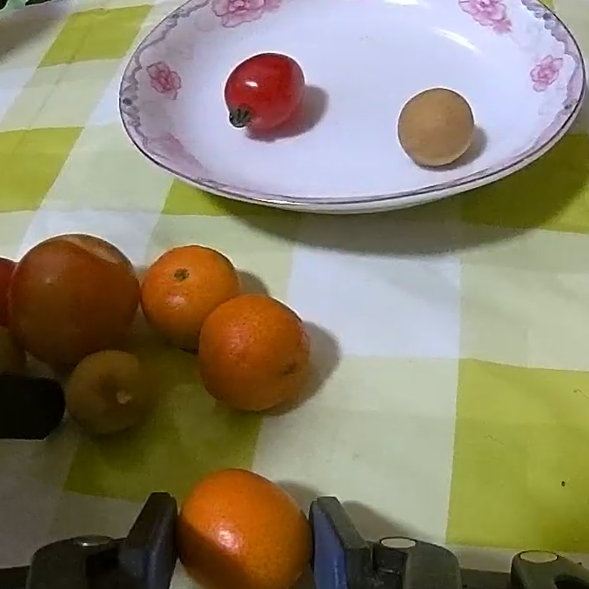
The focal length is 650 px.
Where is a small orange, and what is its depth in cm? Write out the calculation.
Position in the image: (241, 532)
Opposite edges: (190, 492), (291, 586)
Size in pixels = √((291 − 190)² + (586 − 492)²) = 138 px
Real size ≈ 2.9 cm
Depth = focal length × real size / size in pixels = 650 × 2.9 / 138 = 13.7 cm
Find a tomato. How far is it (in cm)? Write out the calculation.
Position in the image: (265, 88)
Opposite edges: (224, 92), (303, 92)
Size in pixels = 303 − 224 = 79 px
Real size ≈ 3.0 cm
Depth = focal length × real size / size in pixels = 650 × 3.0 / 79 = 24.7 cm
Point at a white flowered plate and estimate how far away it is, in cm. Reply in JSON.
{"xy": [376, 29], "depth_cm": 27.3}
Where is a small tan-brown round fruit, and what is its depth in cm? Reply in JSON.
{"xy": [434, 119], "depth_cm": 20.8}
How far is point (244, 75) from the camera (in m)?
0.234
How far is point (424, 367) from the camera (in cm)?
19.0
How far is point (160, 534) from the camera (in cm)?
11.7
